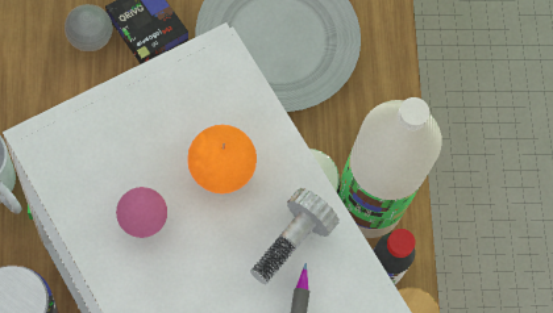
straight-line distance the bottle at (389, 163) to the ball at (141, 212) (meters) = 0.31
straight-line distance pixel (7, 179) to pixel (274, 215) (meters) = 0.45
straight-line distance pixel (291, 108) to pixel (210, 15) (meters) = 0.16
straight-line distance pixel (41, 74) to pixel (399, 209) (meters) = 0.48
